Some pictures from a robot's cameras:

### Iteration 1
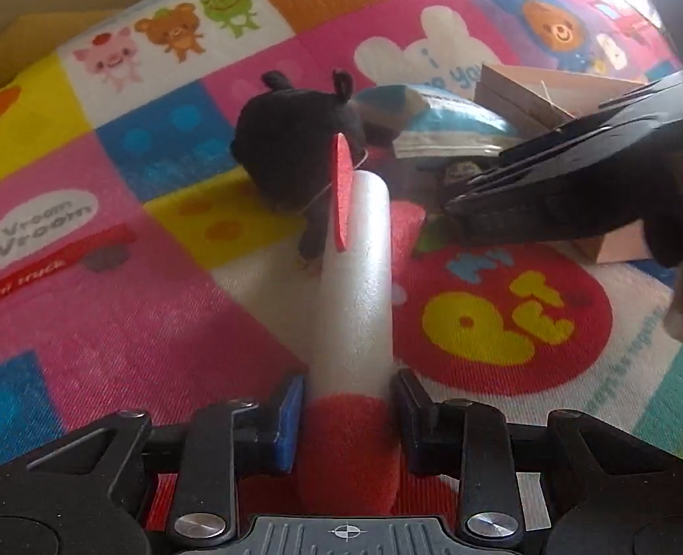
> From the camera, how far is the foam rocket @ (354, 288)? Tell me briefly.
Approximately 0.151 m.
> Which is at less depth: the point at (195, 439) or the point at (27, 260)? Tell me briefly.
The nearer one is the point at (195, 439).

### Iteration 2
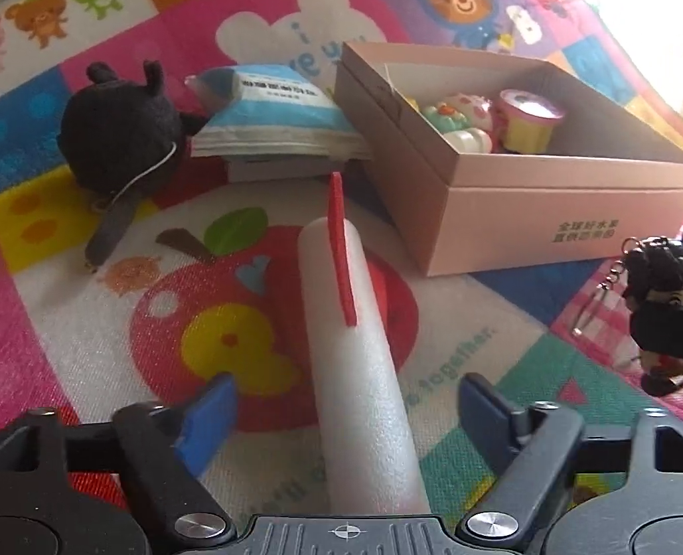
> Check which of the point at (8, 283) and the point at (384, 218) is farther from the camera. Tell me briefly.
The point at (384, 218).
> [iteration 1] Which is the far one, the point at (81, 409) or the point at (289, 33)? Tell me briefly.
The point at (289, 33), it's more distant.
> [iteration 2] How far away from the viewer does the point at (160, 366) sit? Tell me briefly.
Depth: 0.190 m.
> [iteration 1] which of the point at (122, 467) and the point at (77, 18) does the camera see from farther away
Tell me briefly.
The point at (77, 18) sits farther back.
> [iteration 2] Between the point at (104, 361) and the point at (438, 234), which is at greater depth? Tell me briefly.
Farther: the point at (438, 234)
